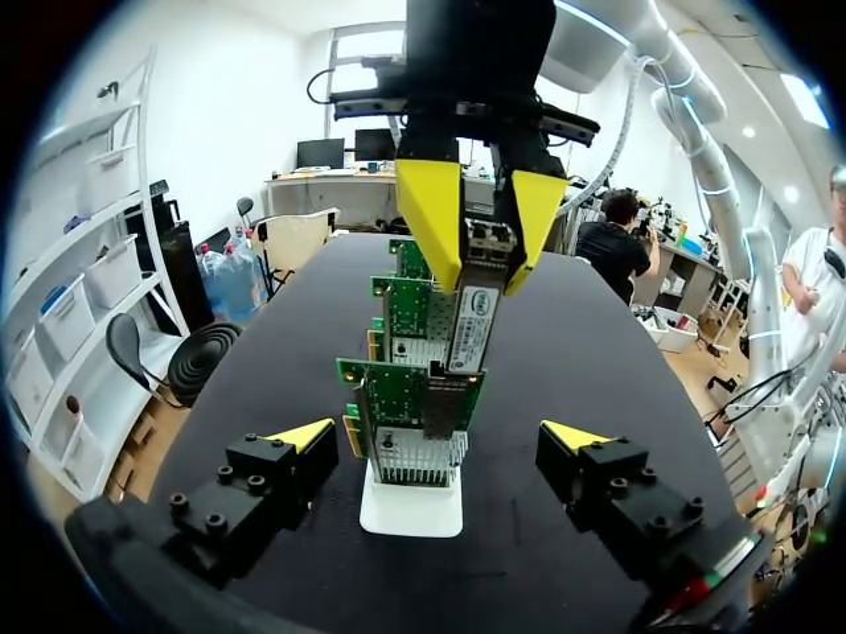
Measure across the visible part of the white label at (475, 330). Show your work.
Real size: about 1.2 cm
Endpoints: (456, 326), (488, 334)
Apparent size = sqrt((488 - 456)^2 + (334 - 326)^2) = 33 px
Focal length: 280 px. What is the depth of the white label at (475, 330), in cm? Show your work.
Depth = focal length * real size / apparent size = 280 * 1.2 / 33 = 10.2 cm
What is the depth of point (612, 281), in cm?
122.6
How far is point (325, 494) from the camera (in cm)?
18.5
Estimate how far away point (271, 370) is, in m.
0.29
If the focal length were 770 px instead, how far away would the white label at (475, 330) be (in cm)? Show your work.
Depth = focal length * real size / apparent size = 770 * 1.2 / 33 = 28.0 cm
